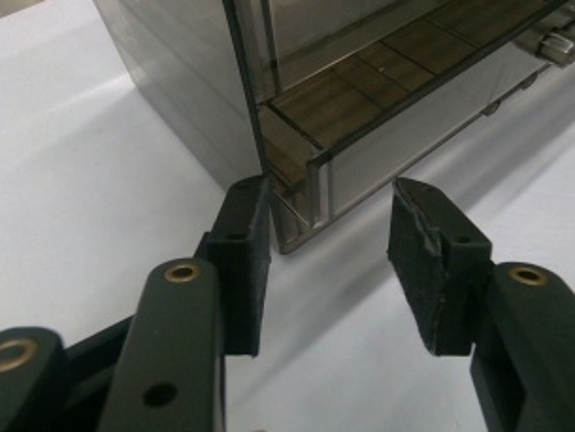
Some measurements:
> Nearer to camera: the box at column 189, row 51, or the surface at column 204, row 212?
That's the box at column 189, row 51.
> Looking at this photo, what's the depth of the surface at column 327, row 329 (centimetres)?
That's 14.3 cm.
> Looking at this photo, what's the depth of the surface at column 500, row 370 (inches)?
Maybe 2.8 in.
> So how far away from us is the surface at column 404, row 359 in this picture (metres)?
It's 0.135 m away.
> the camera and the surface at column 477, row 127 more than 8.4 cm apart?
Yes
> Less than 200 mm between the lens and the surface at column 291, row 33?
Yes
